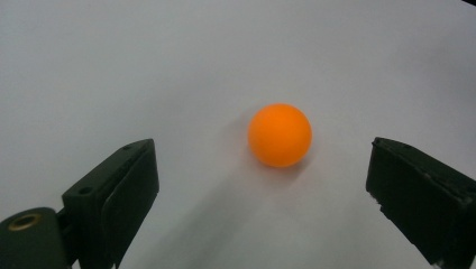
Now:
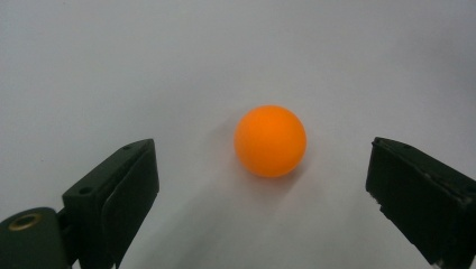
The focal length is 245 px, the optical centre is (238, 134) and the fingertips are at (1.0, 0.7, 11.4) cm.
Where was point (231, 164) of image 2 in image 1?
[242, 158]
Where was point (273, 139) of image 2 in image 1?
[283, 134]
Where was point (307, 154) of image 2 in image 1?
[311, 149]
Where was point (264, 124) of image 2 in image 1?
[275, 121]
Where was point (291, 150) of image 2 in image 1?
[298, 144]
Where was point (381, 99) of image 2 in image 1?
[380, 101]
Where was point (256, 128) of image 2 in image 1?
[267, 124]
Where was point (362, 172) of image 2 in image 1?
[362, 170]
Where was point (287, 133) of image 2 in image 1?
[295, 129]
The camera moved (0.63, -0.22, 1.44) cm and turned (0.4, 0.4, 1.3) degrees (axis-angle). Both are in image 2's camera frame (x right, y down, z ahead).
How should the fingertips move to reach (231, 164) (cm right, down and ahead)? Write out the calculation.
Same point in image 1: (242, 158)
Lens distortion: small, but the shift is too small to rely on once the turn is undone
Estimated depth ≈ 15.0 cm
Right of the camera = (x - centre x) · depth / focal length = (231 - 238) · 15.0 / 245 = -0.4 cm
Down from the camera = (y - centre y) · depth / focal length = (164 - 134) · 15.0 / 245 = 1.8 cm
From the fingertips = (right, down, depth) - fingertips = (-0.4, 1.8, 15.0) - (1.0, 0.7, 11.4) = (-1.4, 1.1, 3.6) cm
Is that point where the fingertips would close? no
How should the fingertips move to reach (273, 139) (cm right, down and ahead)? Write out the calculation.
Same point in image 1: (283, 134)
Lens distortion: small
Corrected for the turn = (283, 134) rotated by (-0.4, -0.4, -1.3) degrees = (281, 135)
Parallax in x = 281 - 273 = 8 px, too small to triangulate
Estimated depth ≈ 12.1 cm
Right of the camera = (x - centre x) · depth / focal length = (273 - 238) · 12.1 / 245 = 1.7 cm
Down from the camera = (y - centre y) · depth / focal length = (139 - 134) · 12.1 / 245 = 0.2 cm
From the fingertips = (right, down, depth) - fingertips = (1.7, 0.2, 12.1) - (1.0, 0.7, 11.4) = (0.7, -0.5, 0.7) cm
Is that point where the fingertips would close? maybe
